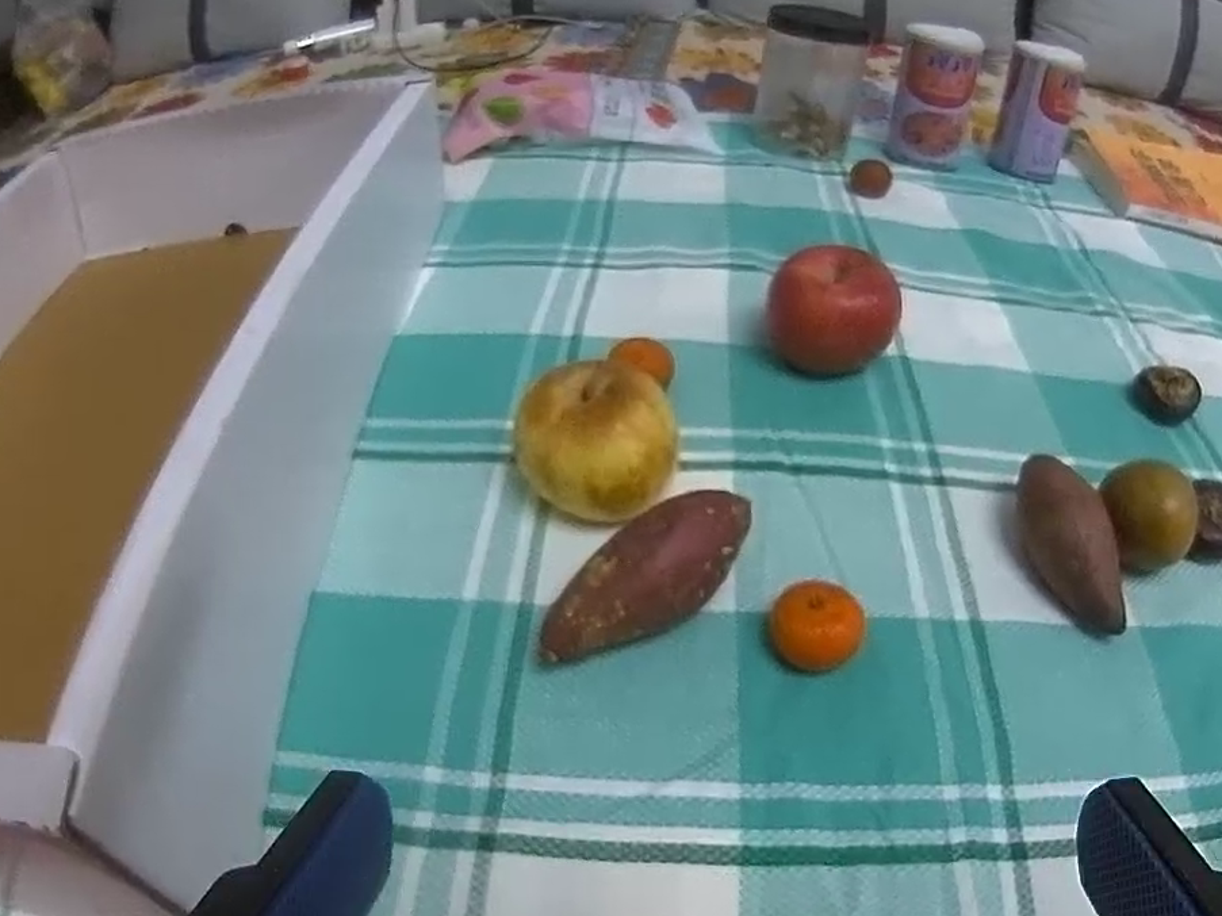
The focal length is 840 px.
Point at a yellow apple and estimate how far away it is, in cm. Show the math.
Location: (597, 440)
Opposite edges: (514, 463), (675, 422)
Apparent span = √((675 - 514)² + (463 - 422)²) = 166 px
Actual span ≈ 6.5 cm
Depth = focal length × actual span / apparent span = 840 × 6.5 / 166 = 32.9 cm
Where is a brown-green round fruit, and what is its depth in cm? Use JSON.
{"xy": [1146, 513], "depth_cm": 32.2}
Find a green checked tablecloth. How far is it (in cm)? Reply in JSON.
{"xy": [740, 729], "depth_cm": 28.0}
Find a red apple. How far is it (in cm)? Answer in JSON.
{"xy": [835, 307], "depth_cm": 38.5}
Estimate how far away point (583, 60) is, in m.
1.028
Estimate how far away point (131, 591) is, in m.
0.173
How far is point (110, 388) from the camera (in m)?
0.371
